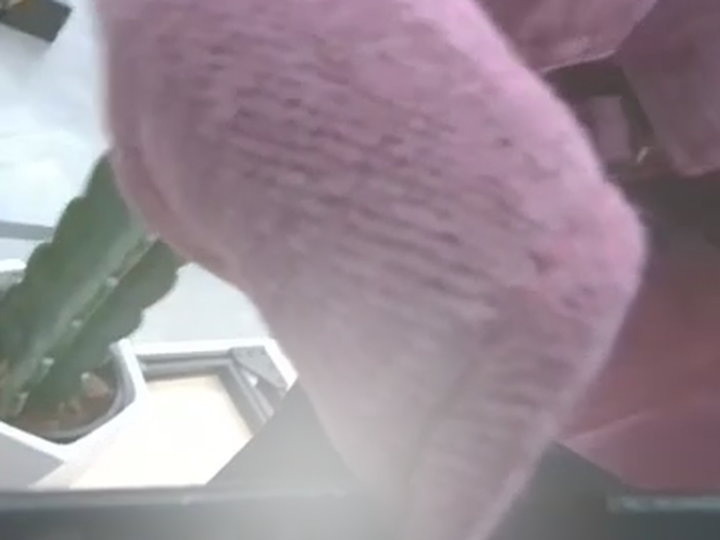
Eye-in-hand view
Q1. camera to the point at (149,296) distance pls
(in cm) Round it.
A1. Approximately 34 centimetres

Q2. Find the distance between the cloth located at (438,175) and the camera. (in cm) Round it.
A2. Approximately 6 centimetres

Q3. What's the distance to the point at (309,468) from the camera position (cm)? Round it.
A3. Approximately 6 centimetres

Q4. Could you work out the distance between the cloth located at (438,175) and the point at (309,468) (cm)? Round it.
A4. Approximately 3 centimetres

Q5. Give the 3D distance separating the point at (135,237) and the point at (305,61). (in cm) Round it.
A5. Approximately 26 centimetres

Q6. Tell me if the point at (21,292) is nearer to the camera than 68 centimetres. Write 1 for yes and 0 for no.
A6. 1

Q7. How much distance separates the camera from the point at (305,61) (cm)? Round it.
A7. Approximately 6 centimetres

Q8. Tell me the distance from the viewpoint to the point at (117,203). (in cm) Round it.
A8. Approximately 29 centimetres

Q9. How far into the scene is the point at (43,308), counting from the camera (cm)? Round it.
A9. Approximately 33 centimetres

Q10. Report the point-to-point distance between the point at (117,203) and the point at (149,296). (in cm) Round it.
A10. Approximately 7 centimetres

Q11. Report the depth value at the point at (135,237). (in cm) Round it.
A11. Approximately 30 centimetres

